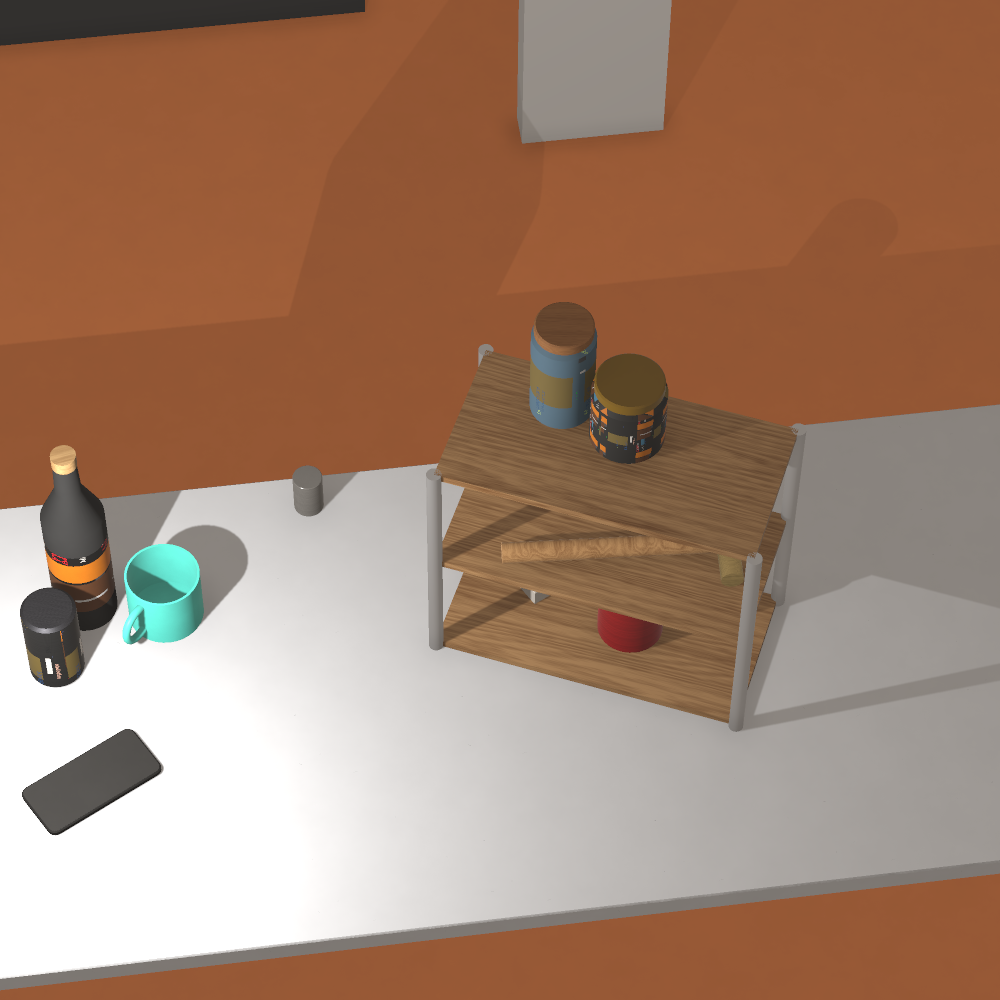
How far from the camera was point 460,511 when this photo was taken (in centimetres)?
406.2

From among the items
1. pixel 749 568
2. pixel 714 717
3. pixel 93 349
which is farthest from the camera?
pixel 93 349

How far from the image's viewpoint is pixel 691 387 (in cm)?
552.0

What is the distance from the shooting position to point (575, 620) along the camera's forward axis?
4.17 m

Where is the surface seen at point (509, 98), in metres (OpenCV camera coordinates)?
(0.016, -0.689, 5.895)

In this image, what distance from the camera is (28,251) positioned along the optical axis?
18.642 ft

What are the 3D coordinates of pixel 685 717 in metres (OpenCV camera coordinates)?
(0.221, 0.260, 4.100)

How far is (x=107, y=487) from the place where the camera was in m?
5.39

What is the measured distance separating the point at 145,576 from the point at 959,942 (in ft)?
4.66

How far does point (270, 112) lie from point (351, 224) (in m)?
0.29

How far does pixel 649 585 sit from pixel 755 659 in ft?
0.70

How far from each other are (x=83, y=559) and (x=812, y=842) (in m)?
0.92

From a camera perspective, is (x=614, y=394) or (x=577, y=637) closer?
(x=614, y=394)

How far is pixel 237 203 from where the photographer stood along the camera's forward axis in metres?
5.75

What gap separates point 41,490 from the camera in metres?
5.39

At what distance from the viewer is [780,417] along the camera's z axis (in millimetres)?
5485

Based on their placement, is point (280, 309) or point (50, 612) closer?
point (50, 612)
